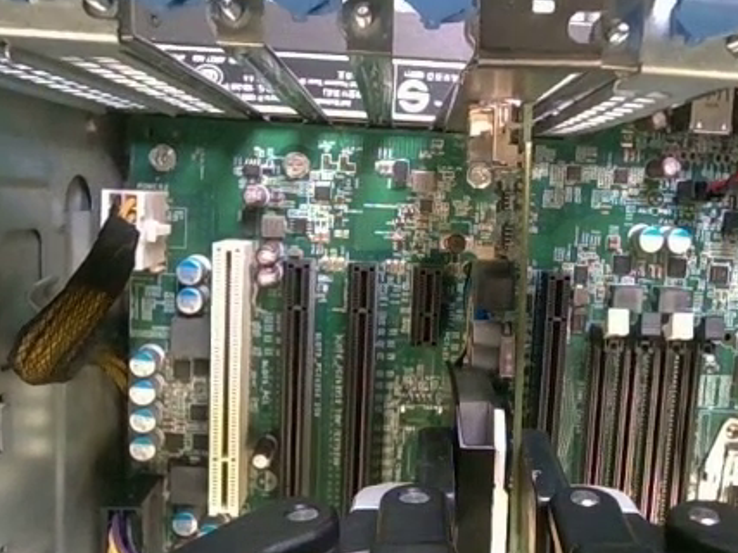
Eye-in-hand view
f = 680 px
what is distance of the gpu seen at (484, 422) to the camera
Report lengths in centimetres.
Approx. 14.6 centimetres

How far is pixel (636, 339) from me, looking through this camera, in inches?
Approx. 8.3 inches

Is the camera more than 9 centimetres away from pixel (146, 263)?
Yes

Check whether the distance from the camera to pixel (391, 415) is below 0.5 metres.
Yes

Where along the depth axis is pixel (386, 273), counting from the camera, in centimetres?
Approx. 22.2 centimetres

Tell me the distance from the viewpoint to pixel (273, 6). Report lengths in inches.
Approx. 4.2 inches

